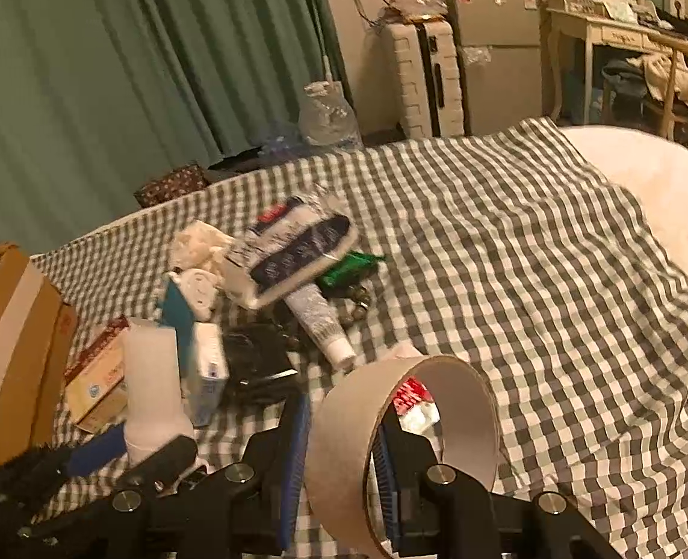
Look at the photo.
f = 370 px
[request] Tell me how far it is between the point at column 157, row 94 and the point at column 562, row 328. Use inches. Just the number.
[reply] 77.3
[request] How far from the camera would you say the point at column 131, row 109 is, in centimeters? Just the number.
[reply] 134.8
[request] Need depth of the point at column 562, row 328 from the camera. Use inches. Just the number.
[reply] 9.8
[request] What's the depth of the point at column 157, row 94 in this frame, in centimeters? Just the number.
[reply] 154.0
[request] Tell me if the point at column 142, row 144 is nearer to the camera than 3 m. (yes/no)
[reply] yes
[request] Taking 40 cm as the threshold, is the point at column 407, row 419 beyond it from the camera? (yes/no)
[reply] no
